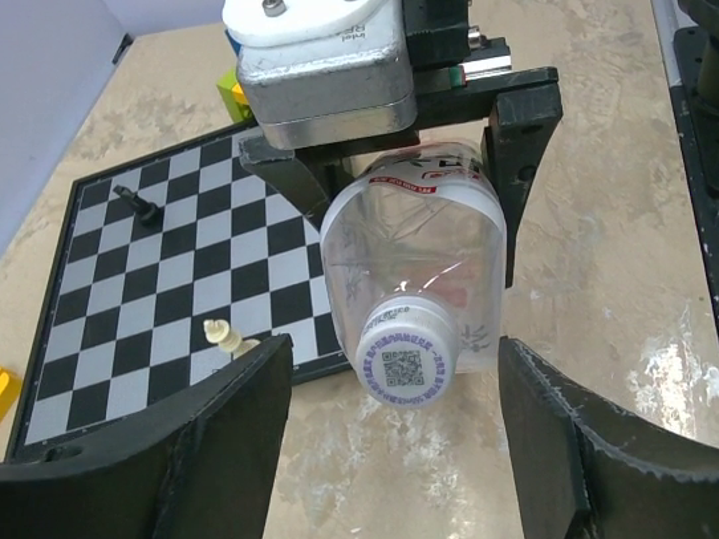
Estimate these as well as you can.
If things can only be pushed leftward in the camera's view, which of the white cap at (409, 348) or the white pawn should be pushed to widen the gap between them?
=> The white pawn.
Suppose the white pawn is slid to the left in the camera's view while the gripper stays still. Relative to the gripper, is the white pawn moving toward it or away from it?
=> Away from it.
Flicking between left and right images of a stereo camera here, which would appear to jump more: the bottle at (411, 235) or the white pawn?
=> The bottle.
If this scene were split into depth-ordered layers for compositing, would the layer for the white pawn sit above the layer for the bottle at (411, 235)?
=> No.
